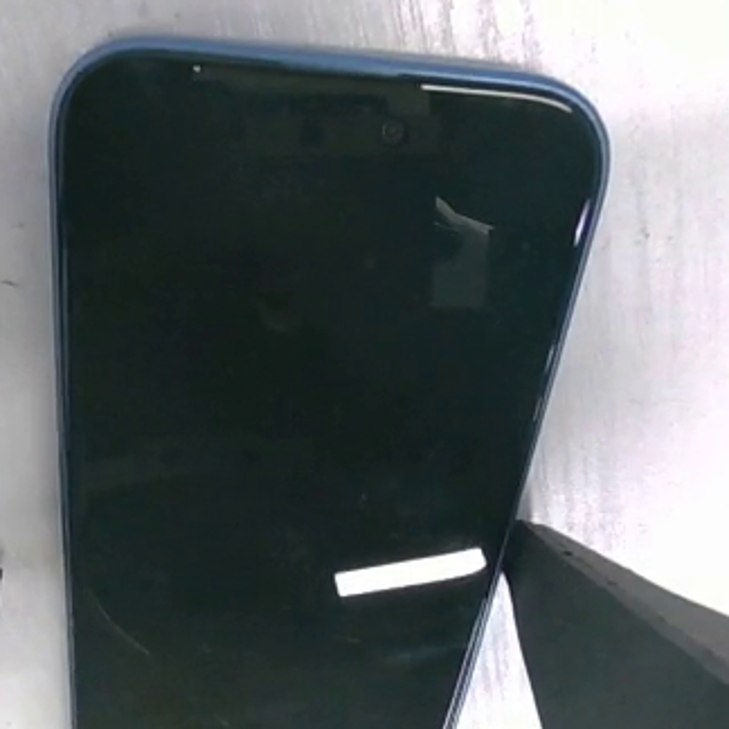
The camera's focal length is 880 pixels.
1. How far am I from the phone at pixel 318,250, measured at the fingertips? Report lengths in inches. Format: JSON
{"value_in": 2.1}
